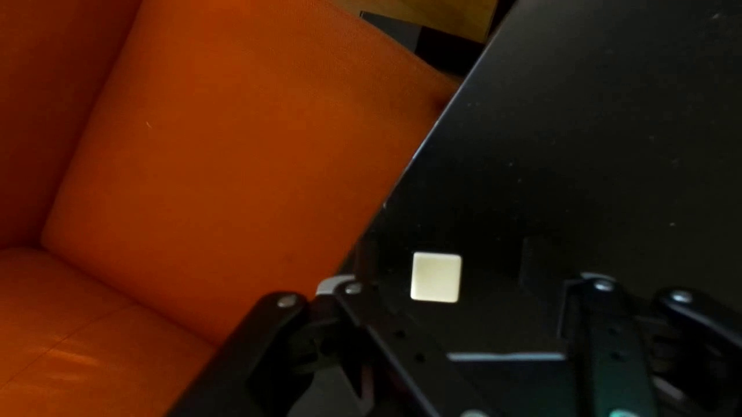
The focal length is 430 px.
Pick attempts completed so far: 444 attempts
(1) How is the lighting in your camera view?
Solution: Dim, with dark shadows
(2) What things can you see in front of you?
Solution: I can see a small cream-white square block on a black surface, orange cushioned seating, and the black gripper.
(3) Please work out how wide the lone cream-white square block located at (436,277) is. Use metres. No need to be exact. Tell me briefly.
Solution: Best guess: 0.02 metres.
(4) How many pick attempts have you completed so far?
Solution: 444 attempts
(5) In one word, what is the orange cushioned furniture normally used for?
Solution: Sitting
